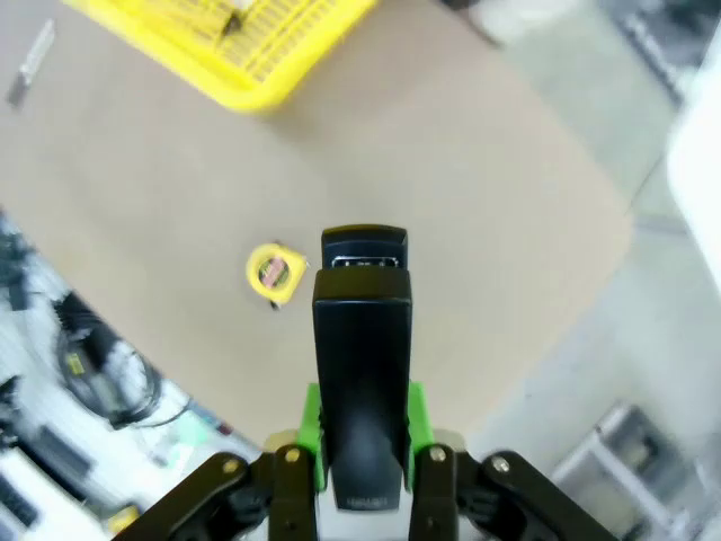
> Which object has the greater depth, the spot at pixel (x=274, y=379) or the basket @ (x=242, y=68)?
The spot at pixel (x=274, y=379).
> Let me check the distance from the stapler @ (x=361, y=327) to the basket @ (x=242, y=68).
40.0 cm.
> Estimate the camera's range to the spot at pixel (x=233, y=268).
49.3 cm.
